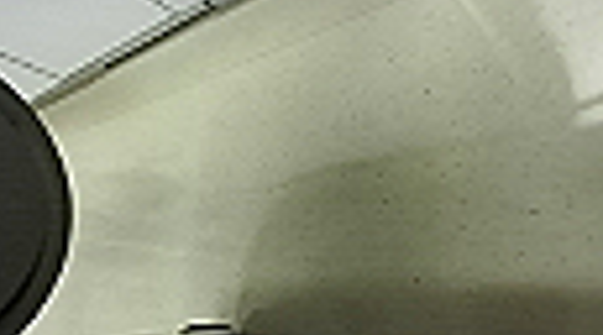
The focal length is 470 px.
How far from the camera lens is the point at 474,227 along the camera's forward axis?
57.2 cm

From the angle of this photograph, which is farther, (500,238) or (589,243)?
(500,238)

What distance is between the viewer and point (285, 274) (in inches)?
28.96

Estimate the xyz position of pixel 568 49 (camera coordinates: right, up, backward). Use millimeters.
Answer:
(330, 146, -563)

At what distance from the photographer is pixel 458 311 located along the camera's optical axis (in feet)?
1.817

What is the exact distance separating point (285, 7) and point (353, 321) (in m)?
0.600

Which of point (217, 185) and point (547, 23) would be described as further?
point (217, 185)

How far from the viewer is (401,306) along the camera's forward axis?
602 mm

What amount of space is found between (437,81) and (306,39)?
287mm

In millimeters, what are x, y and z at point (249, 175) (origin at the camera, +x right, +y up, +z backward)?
(-91, -14, -855)

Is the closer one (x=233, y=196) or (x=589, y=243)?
(x=589, y=243)

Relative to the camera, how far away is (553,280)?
0.499 meters

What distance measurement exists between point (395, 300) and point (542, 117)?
0.297 metres

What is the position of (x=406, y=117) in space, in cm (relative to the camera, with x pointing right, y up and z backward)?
(15.3, 7.3, -68.2)

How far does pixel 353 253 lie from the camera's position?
26.35 inches

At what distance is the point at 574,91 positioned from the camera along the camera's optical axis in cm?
54.5

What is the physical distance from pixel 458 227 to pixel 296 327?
0.284m

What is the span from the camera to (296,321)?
69.8 centimetres

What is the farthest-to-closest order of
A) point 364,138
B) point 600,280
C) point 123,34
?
point 123,34 > point 364,138 > point 600,280

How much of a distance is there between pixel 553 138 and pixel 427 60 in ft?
0.729

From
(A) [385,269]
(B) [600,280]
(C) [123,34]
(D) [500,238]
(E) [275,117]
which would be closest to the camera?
(B) [600,280]

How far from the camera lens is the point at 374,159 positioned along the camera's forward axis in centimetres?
69.4

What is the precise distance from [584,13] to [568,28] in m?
0.025
